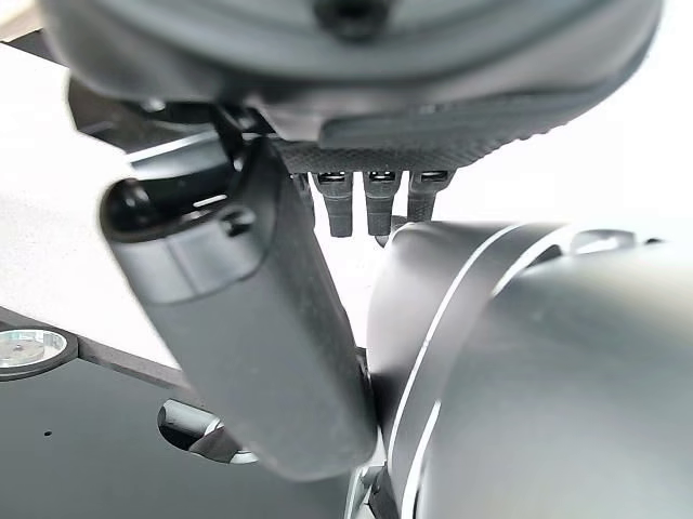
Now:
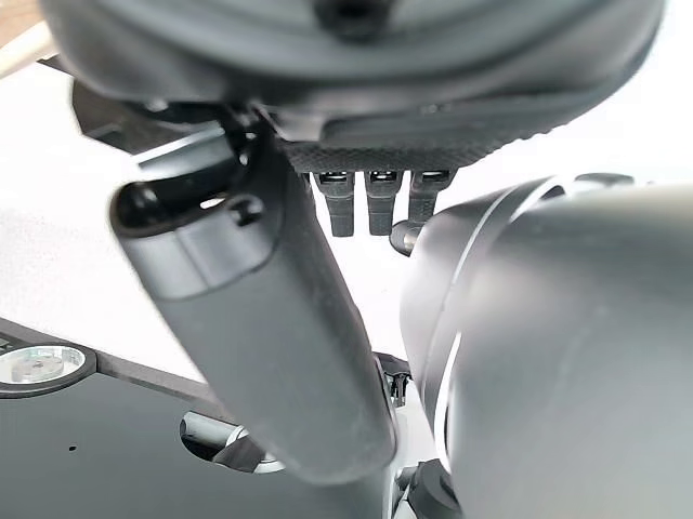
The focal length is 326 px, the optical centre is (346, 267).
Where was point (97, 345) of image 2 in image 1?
[79, 330]
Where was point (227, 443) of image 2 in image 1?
[206, 433]
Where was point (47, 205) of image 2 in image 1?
[30, 187]
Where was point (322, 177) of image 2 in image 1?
on the gripper
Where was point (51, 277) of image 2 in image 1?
[34, 260]
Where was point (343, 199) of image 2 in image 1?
on the gripper
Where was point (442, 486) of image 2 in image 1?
hidden
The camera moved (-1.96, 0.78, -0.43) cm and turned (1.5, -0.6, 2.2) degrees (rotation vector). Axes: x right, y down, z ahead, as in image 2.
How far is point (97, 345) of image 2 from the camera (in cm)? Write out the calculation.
Match in image 1: (79, 330)
Lens distortion: small
With the camera's turn undone = (79, 330) rotated by (-1.5, 0.6, -2.2) degrees = (86, 348)
Parallax in x = 86 − 97 = -11 px
Pixels from centre = 86 − 346 = -260 px
Depth = (focal length × move right − pixels from centre × move ahead) / parallax = (326 × (-1.96) − (-260) × (-0.43)) / (-11) = (-638.96 − 111.8) / (-11) = -750.76 / (-11) = 68.3 cm
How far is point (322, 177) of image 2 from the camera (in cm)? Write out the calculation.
Match in image 1: it moves with the camera, so can't triangulate
Estimated depth ≈ 11.4 cm
